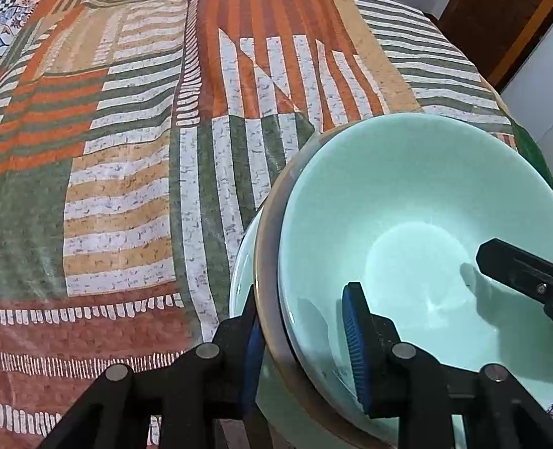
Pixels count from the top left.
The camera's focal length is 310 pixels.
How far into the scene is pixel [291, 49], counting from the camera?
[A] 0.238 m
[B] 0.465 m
[A] 0.238 m

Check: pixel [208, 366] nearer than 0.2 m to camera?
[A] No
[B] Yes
[B] Yes

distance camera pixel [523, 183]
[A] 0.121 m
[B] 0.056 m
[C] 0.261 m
[A] 0.121 m

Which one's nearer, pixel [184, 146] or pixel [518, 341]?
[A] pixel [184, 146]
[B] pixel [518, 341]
[B] pixel [518, 341]

